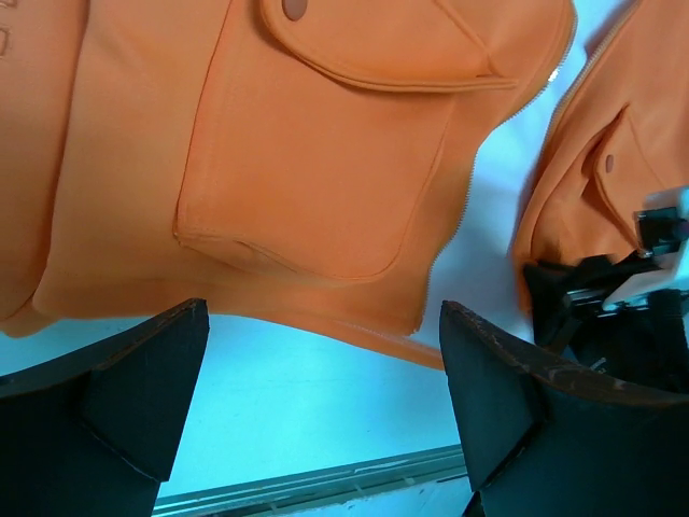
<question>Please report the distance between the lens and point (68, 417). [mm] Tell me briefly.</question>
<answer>Looks like 75 mm.</answer>
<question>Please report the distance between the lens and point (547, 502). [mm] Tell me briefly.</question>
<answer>Looks like 76 mm.</answer>
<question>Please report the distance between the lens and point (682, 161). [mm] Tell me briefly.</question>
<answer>Looks like 413 mm.</answer>
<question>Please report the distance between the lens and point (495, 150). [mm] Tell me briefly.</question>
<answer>Looks like 329 mm.</answer>
